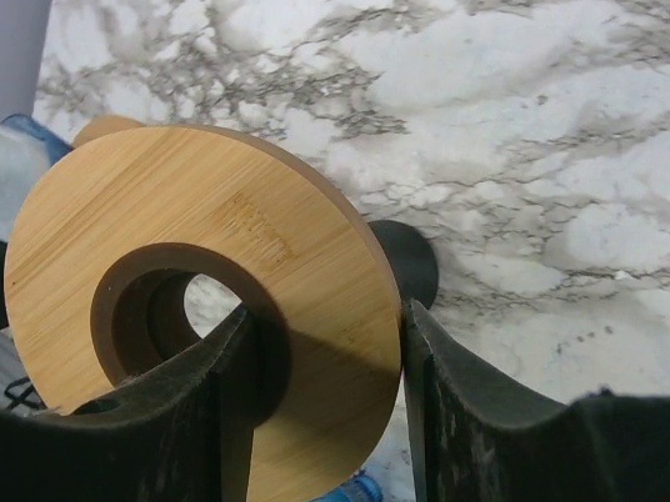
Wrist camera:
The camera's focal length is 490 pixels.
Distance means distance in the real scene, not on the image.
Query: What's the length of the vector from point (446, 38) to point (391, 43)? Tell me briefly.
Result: About 4.8 cm apart.
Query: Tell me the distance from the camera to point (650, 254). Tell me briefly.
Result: Approximately 30.8 cm.
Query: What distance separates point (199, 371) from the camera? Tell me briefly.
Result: Close to 9.2 cm.
